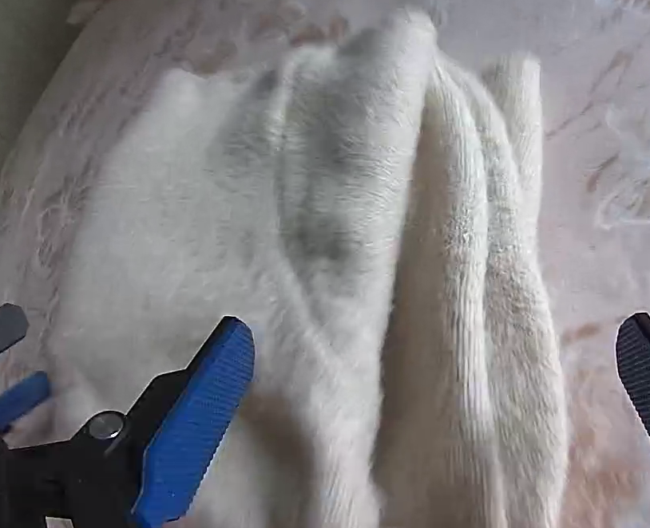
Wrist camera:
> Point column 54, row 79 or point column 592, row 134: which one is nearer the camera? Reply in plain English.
Point column 592, row 134 is closest.
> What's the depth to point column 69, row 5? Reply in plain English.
153.4 centimetres or so.
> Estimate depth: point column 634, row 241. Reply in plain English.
Point column 634, row 241 sits about 15.7 centimetres away.
